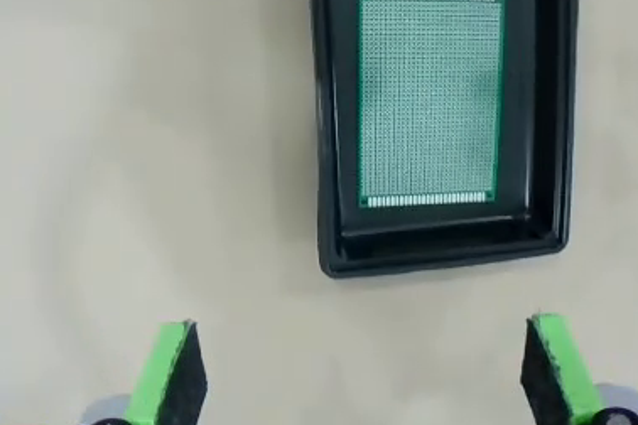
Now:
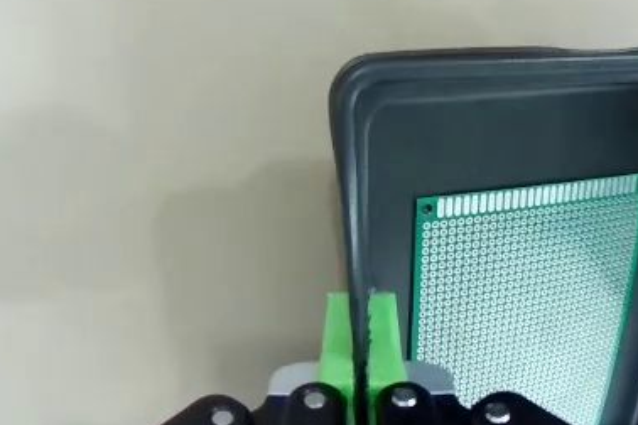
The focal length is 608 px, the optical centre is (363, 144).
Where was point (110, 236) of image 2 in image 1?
[121, 5]
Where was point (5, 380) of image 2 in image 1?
[50, 93]
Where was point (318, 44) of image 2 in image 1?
out of view
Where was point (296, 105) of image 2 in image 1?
out of view
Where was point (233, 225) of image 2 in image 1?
[188, 3]
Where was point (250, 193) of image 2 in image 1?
out of view
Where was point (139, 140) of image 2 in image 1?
out of view
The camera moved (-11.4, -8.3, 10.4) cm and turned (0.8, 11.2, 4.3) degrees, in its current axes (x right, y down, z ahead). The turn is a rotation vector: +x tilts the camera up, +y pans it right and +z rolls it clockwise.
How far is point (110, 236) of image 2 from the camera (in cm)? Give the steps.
Same point in image 1: (121, 5)
Lens distortion: too large to triangulate
Estimated depth ≈ 16.1 cm
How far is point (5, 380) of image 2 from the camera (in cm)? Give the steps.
Same point in image 1: (50, 93)
Lens distortion: too large to triangulate
Estimated depth ≈ 15.8 cm
